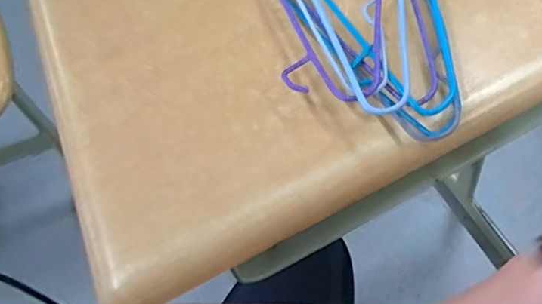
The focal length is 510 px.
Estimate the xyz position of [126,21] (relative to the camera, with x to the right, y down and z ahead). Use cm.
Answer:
(-12.1, -11.3, 44.9)

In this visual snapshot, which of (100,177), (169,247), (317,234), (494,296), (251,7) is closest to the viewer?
(494,296)

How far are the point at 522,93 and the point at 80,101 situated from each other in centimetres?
33.6

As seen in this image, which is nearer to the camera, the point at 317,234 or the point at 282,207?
the point at 282,207

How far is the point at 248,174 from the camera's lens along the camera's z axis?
35.0 centimetres

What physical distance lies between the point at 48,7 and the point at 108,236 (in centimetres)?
24.4

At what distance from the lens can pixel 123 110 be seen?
39.9 centimetres

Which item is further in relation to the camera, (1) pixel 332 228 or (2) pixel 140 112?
(1) pixel 332 228

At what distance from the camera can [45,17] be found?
0.470 metres

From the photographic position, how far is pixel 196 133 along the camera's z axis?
375 millimetres

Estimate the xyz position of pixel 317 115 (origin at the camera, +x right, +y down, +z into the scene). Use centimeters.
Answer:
(3.5, -2.8, 37.0)

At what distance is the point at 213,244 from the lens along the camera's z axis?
328 mm

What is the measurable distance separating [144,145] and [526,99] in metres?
0.281

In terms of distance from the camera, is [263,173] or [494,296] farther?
[263,173]

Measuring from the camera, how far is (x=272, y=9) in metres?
0.443

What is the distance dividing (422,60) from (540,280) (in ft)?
0.603

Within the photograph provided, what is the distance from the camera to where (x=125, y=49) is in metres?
0.433

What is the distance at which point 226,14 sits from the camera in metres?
0.434

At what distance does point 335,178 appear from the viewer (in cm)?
33.6

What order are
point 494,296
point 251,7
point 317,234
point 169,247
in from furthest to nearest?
point 317,234, point 251,7, point 169,247, point 494,296

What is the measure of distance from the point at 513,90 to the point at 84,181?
0.311 meters

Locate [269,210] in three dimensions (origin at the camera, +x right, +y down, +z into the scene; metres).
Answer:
(0.001, 0.036, 0.333)
